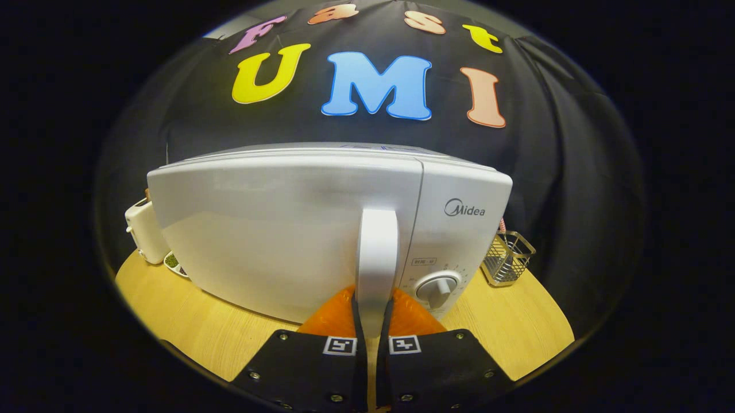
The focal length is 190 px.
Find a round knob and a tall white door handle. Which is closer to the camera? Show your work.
Round knob: at (437, 288), depth ≈ 13.2 cm
Tall white door handle: at (377, 252), depth ≈ 9.7 cm
Comparison: 9.7 < 13.2
Closer to the camera: tall white door handle
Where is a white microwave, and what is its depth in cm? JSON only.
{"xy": [275, 230], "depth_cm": 11.8}
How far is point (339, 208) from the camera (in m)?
0.110
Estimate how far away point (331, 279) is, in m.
0.138
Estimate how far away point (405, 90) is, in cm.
46.0
